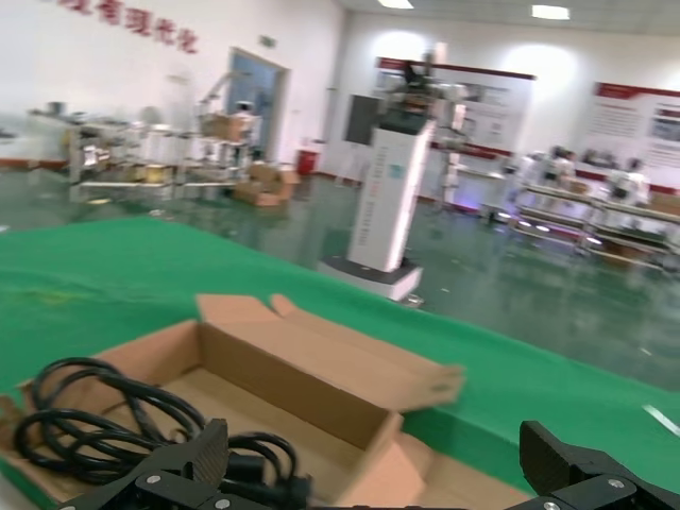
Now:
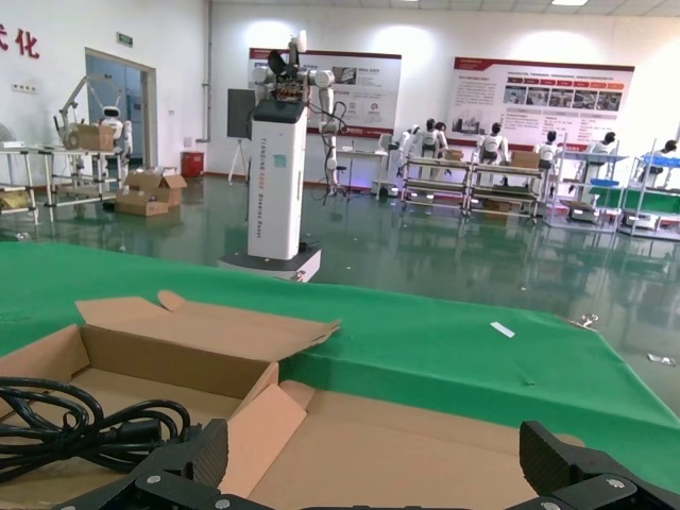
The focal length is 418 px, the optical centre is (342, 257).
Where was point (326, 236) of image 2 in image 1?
[425, 253]
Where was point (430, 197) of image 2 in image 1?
[544, 229]
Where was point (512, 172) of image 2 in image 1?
[648, 216]
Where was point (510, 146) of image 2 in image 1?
[650, 186]
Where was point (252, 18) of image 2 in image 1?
[386, 28]
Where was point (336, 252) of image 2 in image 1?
[432, 271]
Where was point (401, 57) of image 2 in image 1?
[535, 78]
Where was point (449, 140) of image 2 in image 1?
[576, 171]
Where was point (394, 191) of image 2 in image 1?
[503, 217]
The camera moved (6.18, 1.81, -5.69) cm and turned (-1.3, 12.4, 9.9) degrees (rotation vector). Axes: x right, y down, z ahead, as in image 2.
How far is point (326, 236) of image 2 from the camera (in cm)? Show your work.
Match in image 1: (425, 253)
Lens distortion: small
With the camera's turn undone = (425, 253) rotated by (1.3, -12.4, -9.9) degrees = (331, 237)
Disparity in x = 331 - 326 = 5 px, too small to triangulate
Depth by eye ≈ 436.7 cm
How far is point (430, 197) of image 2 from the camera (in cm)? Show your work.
Match in image 1: (544, 229)
Lens distortion: small
With the camera's turn undone = (544, 229) rotated by (1.3, -12.4, -9.9) degrees = (434, 197)
Disparity in x = 434 - 430 = 4 px, too small to triangulate
Depth by eye ≈ 619.1 cm
